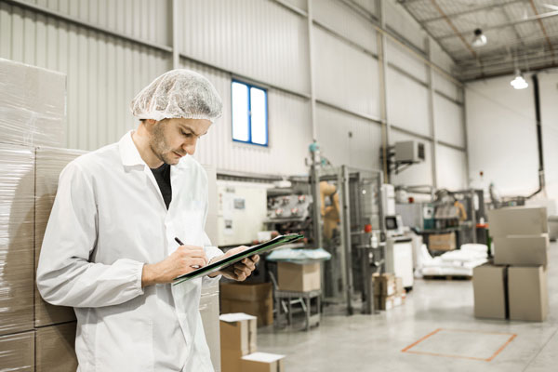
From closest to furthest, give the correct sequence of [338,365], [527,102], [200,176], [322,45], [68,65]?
1. [200,176]
2. [338,365]
3. [68,65]
4. [322,45]
5. [527,102]

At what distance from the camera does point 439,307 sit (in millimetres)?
6191

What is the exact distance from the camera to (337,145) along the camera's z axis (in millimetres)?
8844

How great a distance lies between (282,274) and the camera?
5430 mm

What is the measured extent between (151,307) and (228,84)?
5481 mm

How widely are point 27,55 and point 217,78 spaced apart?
2.54 meters

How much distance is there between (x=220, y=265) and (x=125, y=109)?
4391 millimetres

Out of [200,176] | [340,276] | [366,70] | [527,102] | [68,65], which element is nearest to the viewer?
[200,176]

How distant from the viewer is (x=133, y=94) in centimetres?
525

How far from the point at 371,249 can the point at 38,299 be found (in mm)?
5273

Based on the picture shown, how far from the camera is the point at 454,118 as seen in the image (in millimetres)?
15297

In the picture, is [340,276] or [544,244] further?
[340,276]

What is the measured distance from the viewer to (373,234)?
6270mm

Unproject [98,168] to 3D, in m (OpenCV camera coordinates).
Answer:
(-0.50, -0.05, 1.29)

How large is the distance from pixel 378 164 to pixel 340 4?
3.55 meters

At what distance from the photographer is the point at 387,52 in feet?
36.5

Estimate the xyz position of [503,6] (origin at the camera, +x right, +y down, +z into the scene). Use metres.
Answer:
(5.57, -4.44, 11.55)

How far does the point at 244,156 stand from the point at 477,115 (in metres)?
12.0

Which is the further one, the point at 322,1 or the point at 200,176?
the point at 322,1

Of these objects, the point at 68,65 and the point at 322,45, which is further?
the point at 322,45

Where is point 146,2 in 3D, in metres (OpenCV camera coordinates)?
(-1.54, -2.14, 5.42)

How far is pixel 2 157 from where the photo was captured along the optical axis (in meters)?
1.33

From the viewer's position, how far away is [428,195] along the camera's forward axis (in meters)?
13.0
